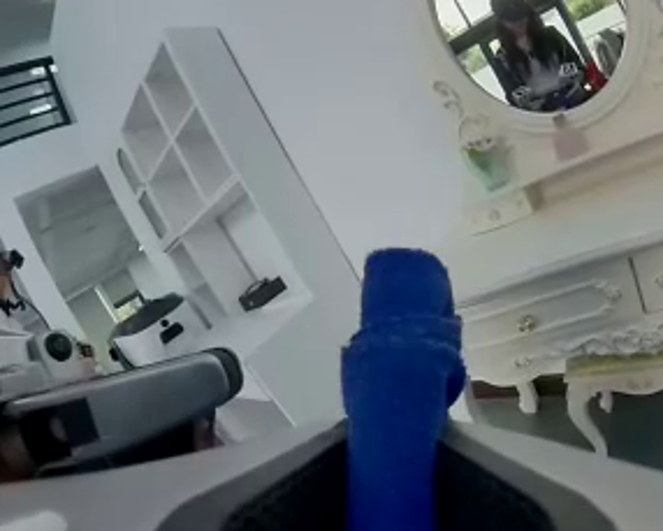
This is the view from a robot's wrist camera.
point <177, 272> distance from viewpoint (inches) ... 76.2
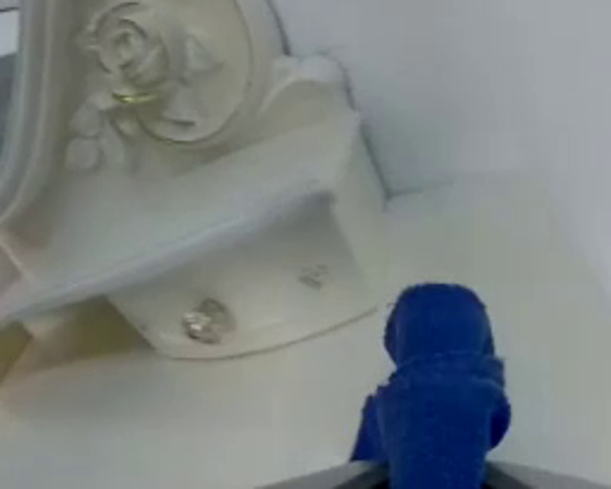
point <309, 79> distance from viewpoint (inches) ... 9.8
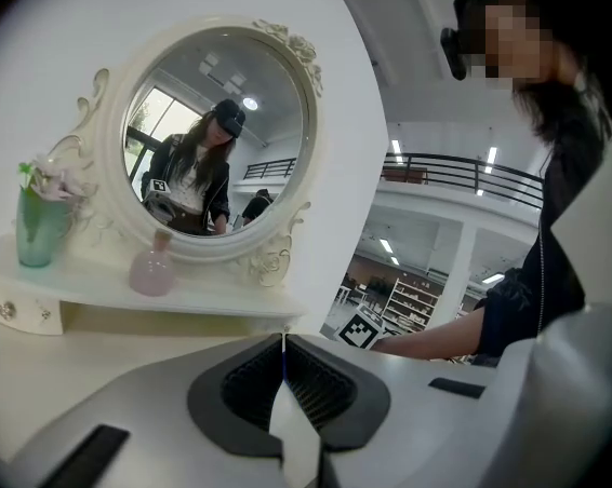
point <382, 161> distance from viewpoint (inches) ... 40.3
